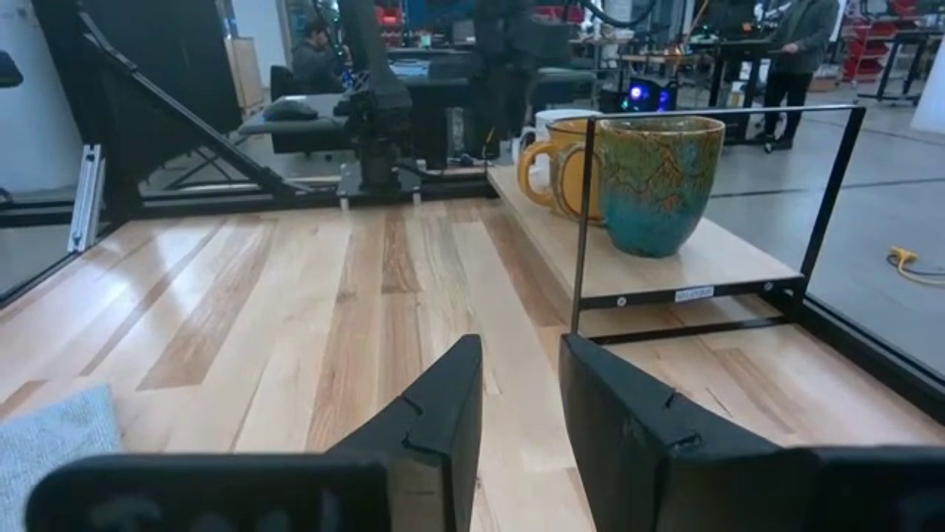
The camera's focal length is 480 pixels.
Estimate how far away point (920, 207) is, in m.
3.204
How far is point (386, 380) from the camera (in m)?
0.359
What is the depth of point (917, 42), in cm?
473.5
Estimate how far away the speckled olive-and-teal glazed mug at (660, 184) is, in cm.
41.4
